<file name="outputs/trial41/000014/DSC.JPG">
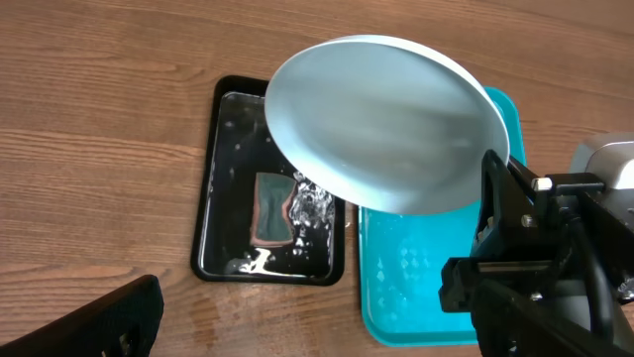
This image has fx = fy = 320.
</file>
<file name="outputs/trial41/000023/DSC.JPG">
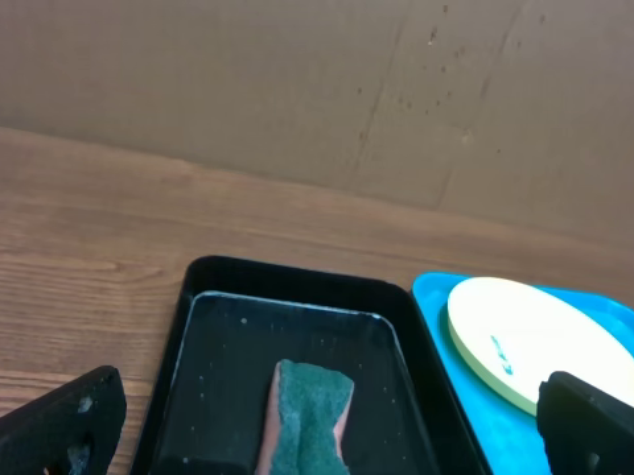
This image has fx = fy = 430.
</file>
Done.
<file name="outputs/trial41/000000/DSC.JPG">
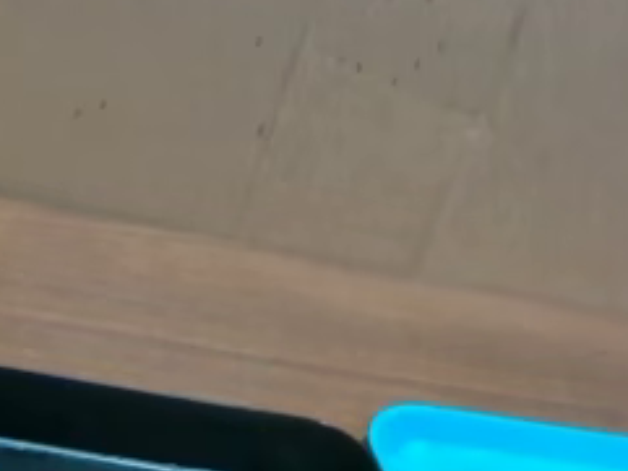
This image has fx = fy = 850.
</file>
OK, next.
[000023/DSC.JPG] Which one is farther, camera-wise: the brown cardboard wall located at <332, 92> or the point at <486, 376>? brown cardboard wall located at <332, 92>
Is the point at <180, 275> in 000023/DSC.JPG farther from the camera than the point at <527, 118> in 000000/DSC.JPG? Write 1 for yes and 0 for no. 0
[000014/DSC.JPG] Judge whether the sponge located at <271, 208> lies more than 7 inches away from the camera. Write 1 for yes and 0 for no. 1
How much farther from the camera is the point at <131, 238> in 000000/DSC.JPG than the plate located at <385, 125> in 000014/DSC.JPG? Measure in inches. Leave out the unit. 13.1
